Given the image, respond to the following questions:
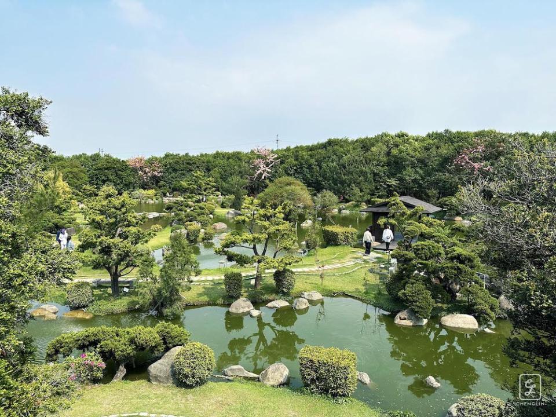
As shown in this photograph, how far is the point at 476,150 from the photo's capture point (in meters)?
38.7

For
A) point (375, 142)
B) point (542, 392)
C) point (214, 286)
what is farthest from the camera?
point (375, 142)

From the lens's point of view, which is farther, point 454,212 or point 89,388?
point 454,212

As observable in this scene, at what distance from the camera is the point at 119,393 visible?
26.2 ft

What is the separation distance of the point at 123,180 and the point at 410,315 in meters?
51.1

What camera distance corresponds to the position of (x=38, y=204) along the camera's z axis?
8.08 meters

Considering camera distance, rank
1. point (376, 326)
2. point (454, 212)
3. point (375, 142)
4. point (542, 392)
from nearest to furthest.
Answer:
point (542, 392)
point (376, 326)
point (454, 212)
point (375, 142)

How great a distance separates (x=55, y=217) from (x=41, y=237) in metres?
15.3

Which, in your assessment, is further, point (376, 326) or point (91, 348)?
point (376, 326)

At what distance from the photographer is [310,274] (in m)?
17.5

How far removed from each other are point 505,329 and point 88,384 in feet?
40.6

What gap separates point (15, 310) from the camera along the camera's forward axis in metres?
5.04

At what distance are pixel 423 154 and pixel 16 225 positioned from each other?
44.5 m

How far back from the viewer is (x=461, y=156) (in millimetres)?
39469

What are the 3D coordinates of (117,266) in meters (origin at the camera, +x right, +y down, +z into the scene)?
(-6.05, 2.19, 13.97)

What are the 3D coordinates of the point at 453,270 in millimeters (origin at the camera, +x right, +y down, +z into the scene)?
(6090, 2144, 12891)

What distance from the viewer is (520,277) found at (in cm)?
519

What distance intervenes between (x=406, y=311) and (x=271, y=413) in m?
7.19

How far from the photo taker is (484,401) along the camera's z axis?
7289 mm

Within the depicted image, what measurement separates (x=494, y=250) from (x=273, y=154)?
2036 inches

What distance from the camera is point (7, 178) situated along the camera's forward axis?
18.0ft

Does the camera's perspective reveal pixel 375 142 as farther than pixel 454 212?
Yes

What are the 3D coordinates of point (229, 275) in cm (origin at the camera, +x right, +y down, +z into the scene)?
(-191, 264, 1451)
